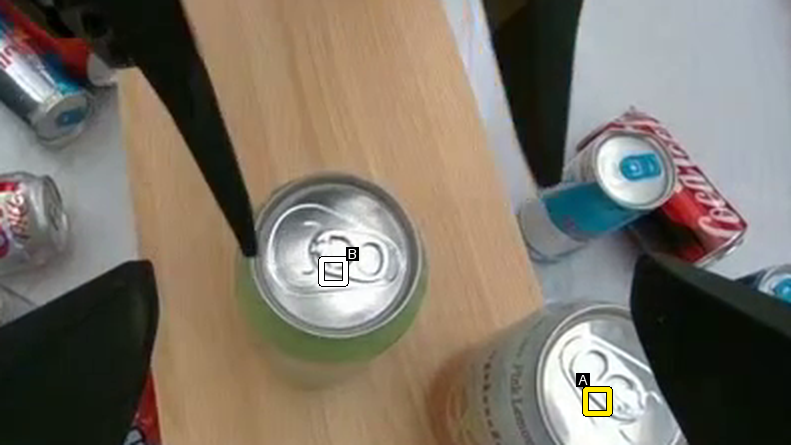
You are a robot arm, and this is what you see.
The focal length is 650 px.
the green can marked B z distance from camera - 8 in
